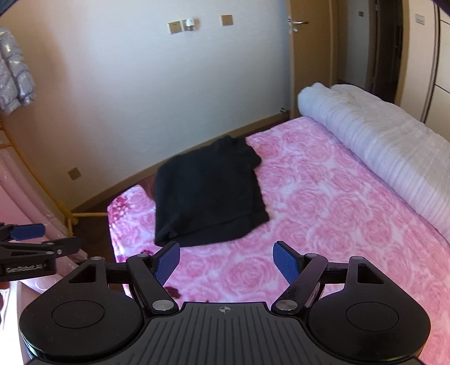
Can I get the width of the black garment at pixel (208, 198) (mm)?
300 millimeters.

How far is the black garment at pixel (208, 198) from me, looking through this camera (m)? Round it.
0.56 meters.

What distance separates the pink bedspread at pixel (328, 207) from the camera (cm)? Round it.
54 centimeters.

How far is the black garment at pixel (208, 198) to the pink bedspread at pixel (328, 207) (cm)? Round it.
33 centimeters.

